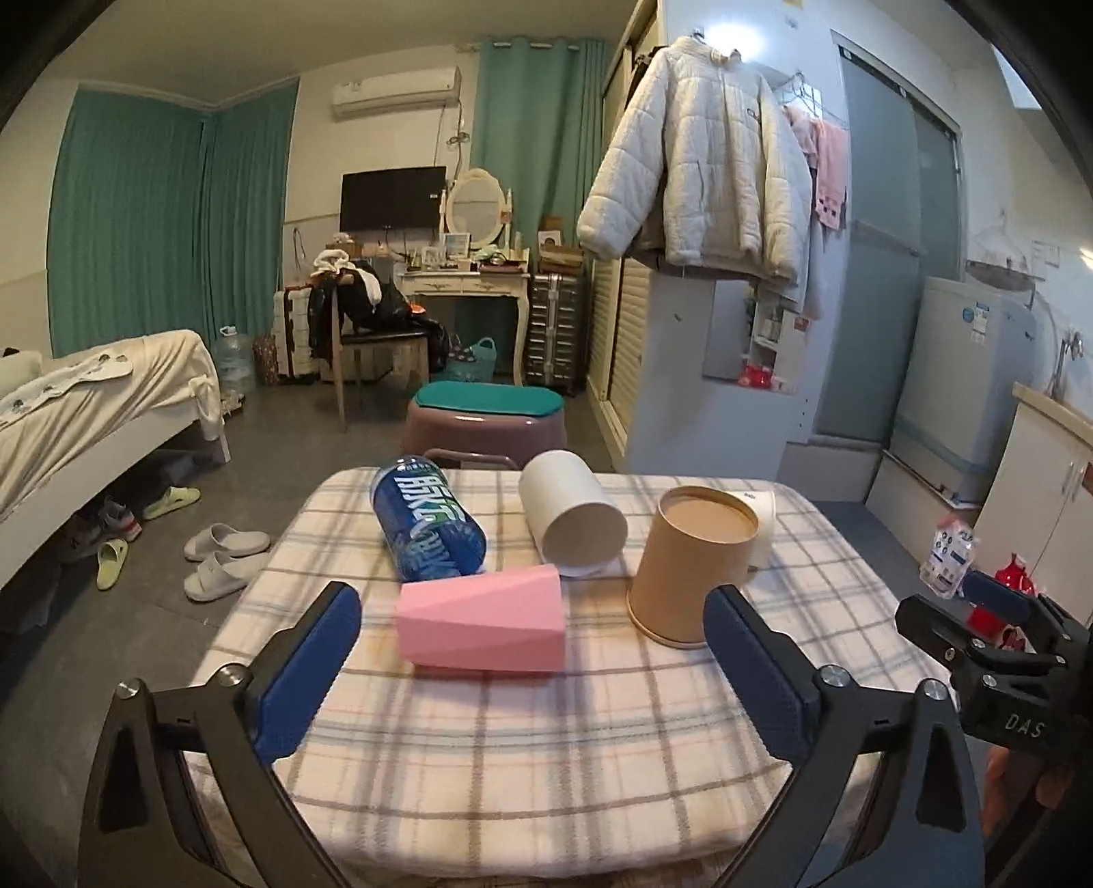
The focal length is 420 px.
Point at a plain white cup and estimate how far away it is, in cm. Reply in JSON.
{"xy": [571, 513], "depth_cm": 30.1}
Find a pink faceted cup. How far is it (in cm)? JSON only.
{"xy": [482, 619], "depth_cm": 21.7}
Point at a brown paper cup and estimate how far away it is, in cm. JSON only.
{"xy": [694, 564], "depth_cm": 23.9}
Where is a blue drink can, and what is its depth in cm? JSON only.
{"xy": [427, 523], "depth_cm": 27.1}
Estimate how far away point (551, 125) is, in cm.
203.1
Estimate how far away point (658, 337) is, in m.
1.18
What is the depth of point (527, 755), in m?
0.19
